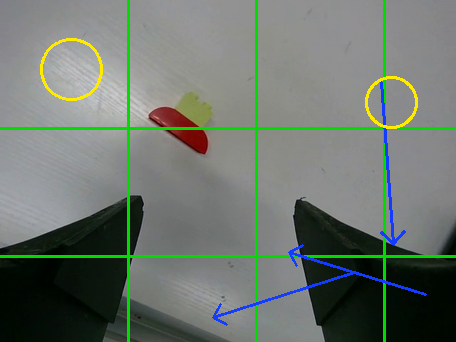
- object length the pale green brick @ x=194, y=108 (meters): 0.033
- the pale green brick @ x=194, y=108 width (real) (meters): 0.020
